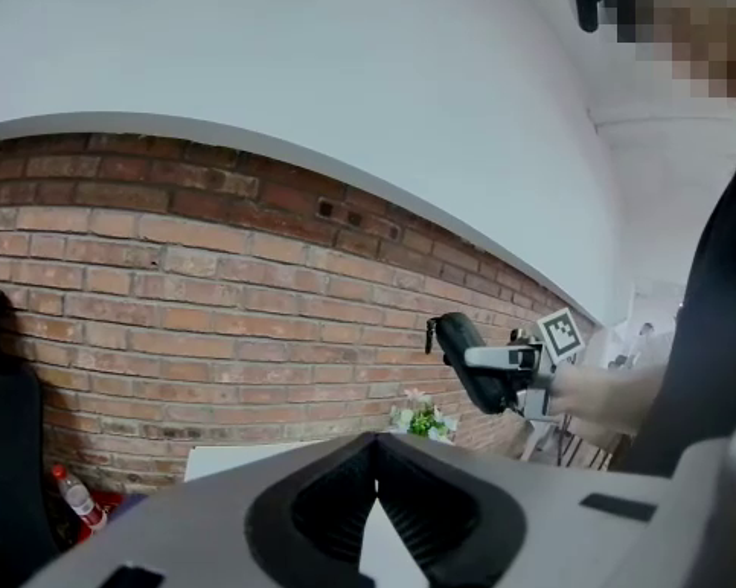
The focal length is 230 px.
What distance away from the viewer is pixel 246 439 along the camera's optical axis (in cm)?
49.5

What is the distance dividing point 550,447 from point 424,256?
2.815 metres

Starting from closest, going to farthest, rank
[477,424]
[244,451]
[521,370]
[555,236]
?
1. [521,370]
2. [244,451]
3. [555,236]
4. [477,424]

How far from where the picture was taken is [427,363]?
0.762m

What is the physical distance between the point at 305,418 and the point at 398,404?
322mm

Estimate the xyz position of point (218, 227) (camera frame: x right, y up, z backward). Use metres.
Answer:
(-0.308, 0.145, -0.429)

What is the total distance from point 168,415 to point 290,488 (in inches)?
24.10

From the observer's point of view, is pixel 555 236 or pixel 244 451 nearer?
pixel 244 451

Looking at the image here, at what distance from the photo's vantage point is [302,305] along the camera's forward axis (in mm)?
536

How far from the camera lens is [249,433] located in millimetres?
499

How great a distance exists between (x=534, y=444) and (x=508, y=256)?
1676 millimetres

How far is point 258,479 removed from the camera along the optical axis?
58mm

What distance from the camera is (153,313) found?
0.380 metres

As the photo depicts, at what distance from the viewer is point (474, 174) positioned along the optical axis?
54.8 centimetres

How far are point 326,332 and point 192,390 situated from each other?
35.7 centimetres

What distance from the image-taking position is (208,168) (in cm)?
40.0

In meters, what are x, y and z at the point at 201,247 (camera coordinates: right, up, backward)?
(-0.341, 0.104, -0.419)

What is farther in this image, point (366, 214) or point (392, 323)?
point (392, 323)

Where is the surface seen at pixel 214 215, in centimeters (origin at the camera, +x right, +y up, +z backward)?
(-31.5, 17.0, -42.2)

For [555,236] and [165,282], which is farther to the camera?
[555,236]

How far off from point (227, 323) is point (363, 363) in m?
0.372

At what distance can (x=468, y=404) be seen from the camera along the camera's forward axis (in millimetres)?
946

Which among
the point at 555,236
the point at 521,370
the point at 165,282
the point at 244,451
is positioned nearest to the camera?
the point at 521,370
